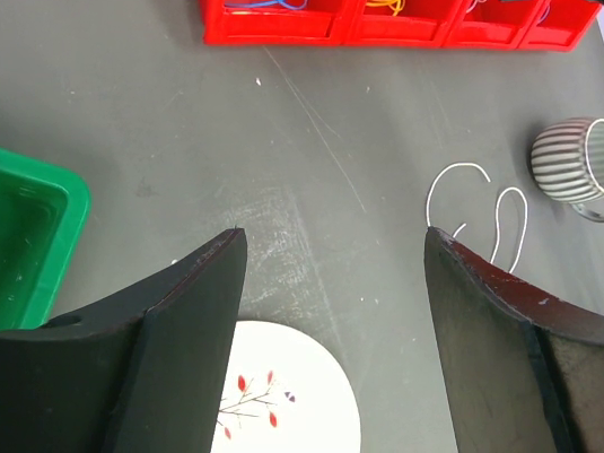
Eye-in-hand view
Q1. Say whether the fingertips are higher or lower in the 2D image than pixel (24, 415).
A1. higher

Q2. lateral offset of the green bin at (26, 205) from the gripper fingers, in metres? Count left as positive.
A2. +0.189

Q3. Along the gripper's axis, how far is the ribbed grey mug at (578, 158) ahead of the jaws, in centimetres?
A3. 24.9

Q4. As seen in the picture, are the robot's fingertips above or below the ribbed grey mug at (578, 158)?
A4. below

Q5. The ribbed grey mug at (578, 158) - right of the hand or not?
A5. yep

